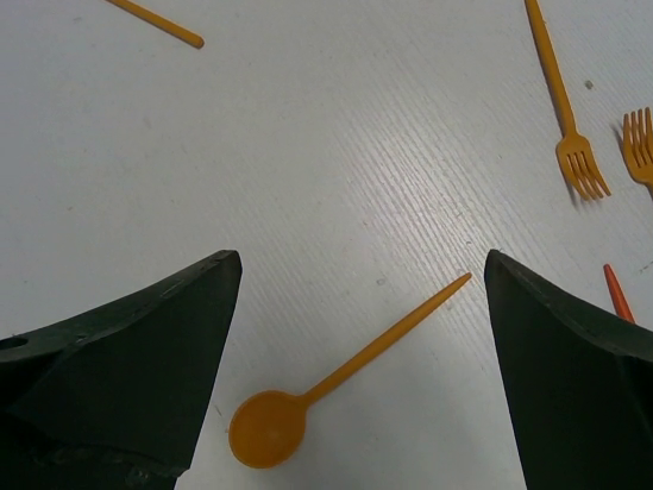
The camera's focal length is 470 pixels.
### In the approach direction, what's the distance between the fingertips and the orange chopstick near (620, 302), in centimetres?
5.8cm.

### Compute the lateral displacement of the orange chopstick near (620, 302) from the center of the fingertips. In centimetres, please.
Right: 15.6cm.

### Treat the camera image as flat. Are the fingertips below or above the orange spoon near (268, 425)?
Above.

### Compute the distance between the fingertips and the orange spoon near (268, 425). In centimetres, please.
17.9cm.

